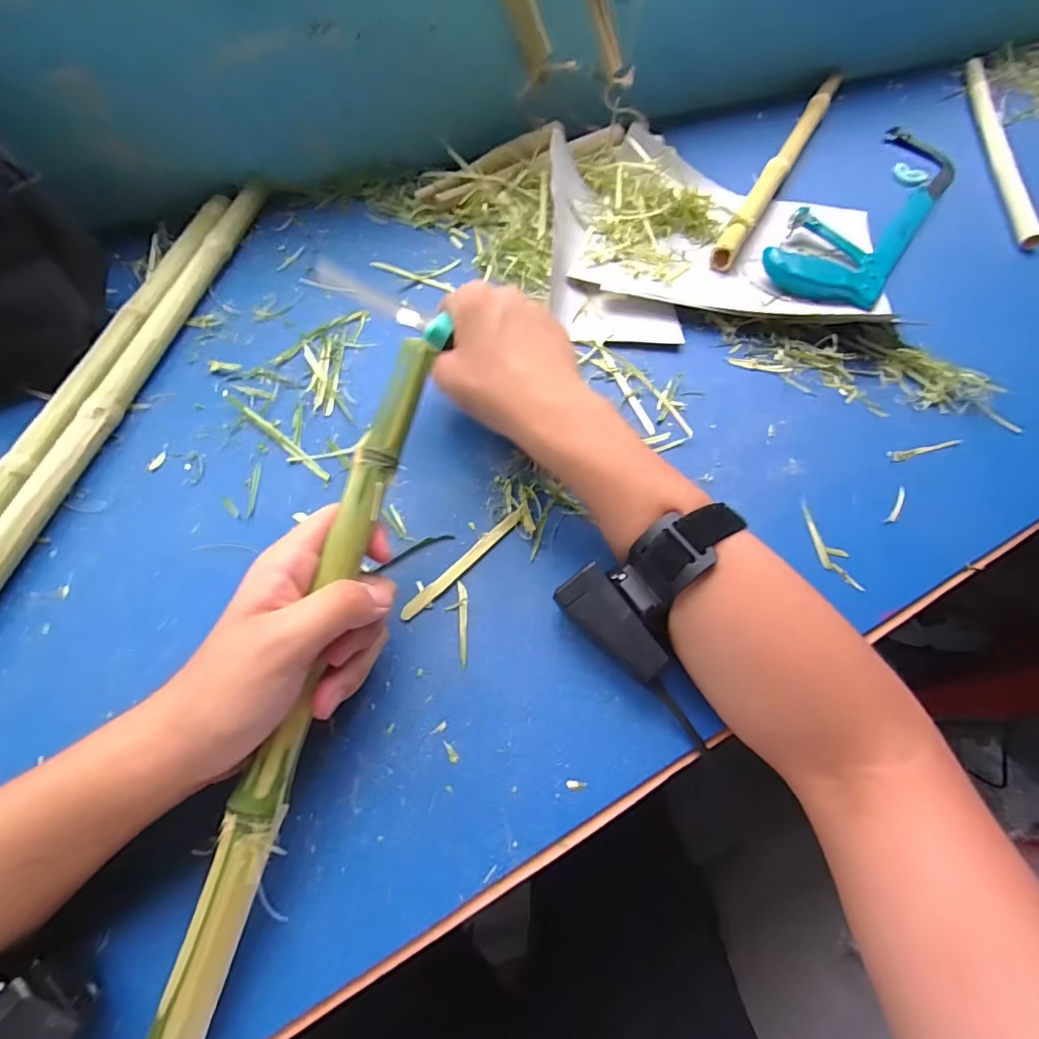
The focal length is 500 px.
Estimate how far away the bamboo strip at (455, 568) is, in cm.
32.0
